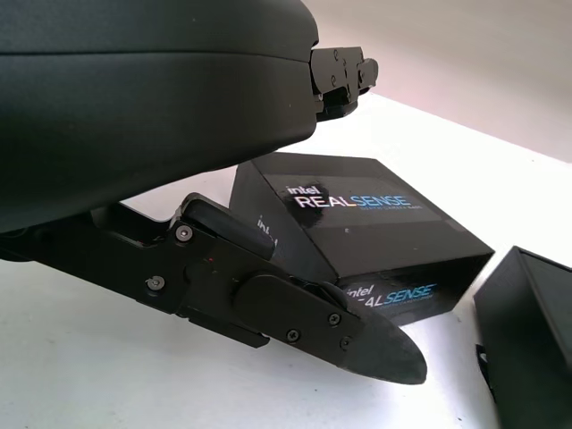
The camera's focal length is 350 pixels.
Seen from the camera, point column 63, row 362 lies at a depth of 0.109 m.
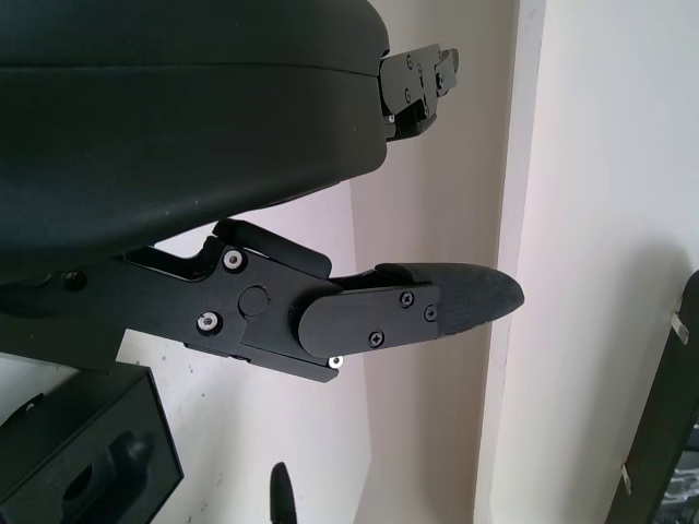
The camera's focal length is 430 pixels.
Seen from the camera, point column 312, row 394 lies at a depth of 0.554 m.
